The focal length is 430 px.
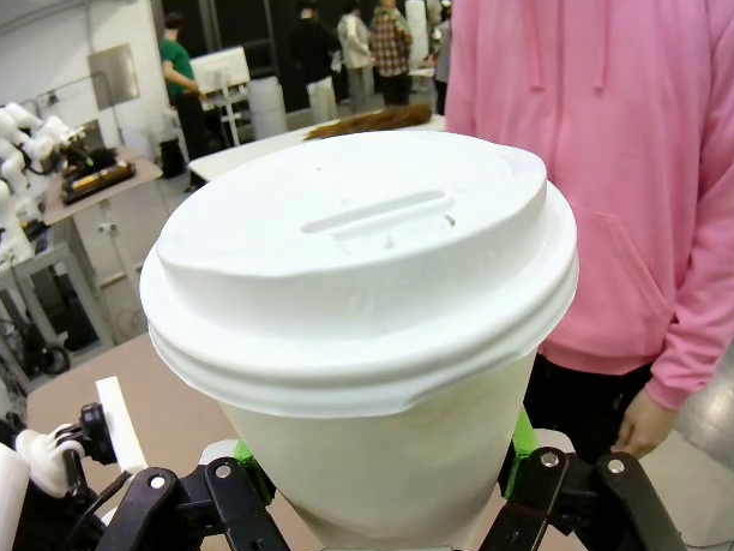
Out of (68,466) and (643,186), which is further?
(643,186)

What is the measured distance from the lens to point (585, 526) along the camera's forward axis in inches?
3.39

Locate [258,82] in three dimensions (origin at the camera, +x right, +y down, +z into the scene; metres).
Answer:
(-1.170, -2.103, 4.335)

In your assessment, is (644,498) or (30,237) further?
(30,237)

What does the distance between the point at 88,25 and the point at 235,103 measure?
2.47 m

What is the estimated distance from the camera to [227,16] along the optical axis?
16.932ft

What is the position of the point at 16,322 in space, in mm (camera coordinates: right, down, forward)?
(-1945, 245, 1852)

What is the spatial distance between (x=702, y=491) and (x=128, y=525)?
1763 mm

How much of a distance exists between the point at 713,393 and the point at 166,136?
603.3cm

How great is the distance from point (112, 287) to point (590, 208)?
3252mm

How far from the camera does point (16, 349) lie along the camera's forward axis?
5.995 ft

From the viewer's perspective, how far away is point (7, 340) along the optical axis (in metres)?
1.76

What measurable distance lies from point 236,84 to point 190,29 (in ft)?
5.22

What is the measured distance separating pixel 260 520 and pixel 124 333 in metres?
2.77

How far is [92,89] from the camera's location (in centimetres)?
460.7

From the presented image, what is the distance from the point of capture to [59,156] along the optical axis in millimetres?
1654

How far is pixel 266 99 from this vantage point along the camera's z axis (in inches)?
172.68

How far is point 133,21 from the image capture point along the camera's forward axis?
457.4 cm

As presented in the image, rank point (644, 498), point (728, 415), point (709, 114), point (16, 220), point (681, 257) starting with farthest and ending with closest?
1. point (16, 220)
2. point (728, 415)
3. point (681, 257)
4. point (709, 114)
5. point (644, 498)

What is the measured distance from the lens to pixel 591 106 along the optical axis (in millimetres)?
368

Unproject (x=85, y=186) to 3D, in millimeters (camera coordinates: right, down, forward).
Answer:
(-1312, -424, 1719)

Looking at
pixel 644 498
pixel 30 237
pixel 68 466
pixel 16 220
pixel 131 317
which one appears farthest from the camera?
pixel 131 317

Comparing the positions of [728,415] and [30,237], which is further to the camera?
[30,237]
